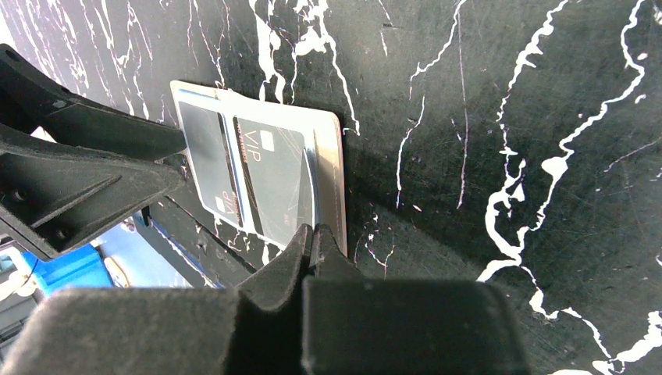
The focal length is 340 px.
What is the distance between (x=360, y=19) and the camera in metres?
0.135

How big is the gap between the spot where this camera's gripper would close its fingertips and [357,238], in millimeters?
45

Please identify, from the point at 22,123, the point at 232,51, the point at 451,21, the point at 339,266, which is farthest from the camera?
the point at 22,123

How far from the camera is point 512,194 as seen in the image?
0.407ft

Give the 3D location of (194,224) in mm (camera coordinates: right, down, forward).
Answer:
(-139, 34, 342)

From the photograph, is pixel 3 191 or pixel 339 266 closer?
pixel 339 266

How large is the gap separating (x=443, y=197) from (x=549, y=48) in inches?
2.56

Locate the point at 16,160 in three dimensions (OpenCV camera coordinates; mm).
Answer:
(-160, -15, 170)

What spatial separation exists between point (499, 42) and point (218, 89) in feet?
0.541

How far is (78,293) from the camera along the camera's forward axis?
0.033 m

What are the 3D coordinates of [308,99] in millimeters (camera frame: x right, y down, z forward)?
(-11, -46, 170)

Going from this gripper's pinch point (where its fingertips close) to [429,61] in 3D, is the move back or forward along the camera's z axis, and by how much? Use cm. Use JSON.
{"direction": "back", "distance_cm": 2.5}

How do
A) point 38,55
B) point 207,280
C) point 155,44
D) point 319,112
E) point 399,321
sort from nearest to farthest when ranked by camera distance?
point 399,321 → point 319,112 → point 155,44 → point 207,280 → point 38,55

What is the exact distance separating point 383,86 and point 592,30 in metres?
0.070

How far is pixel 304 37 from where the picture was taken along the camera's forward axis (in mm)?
156

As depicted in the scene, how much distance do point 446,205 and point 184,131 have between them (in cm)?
19.4

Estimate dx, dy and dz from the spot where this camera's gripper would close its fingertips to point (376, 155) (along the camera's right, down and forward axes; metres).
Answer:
(0.029, -0.034, 0.008)

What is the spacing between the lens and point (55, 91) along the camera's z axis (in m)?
0.220

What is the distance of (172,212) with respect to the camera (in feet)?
1.218

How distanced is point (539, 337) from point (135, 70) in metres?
0.333

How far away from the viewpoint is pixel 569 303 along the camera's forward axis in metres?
0.126

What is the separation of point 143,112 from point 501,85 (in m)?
0.303

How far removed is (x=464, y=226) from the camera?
0.142m

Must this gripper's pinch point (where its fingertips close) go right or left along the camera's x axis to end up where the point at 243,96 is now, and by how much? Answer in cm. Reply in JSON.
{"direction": "left", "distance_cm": 4.5}

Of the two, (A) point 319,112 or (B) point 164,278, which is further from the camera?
(B) point 164,278

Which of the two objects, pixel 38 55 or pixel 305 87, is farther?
pixel 38 55

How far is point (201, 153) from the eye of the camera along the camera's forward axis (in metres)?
0.241
